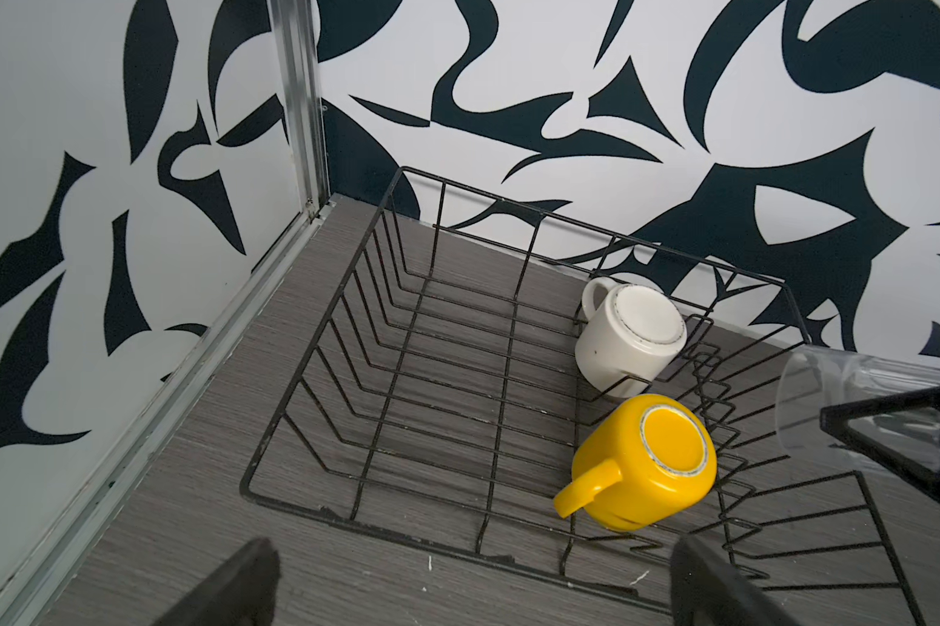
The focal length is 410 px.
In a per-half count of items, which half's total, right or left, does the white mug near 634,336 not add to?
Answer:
left
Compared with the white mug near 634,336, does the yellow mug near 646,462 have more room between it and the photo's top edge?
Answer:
yes
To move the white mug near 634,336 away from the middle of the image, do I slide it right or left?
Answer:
right
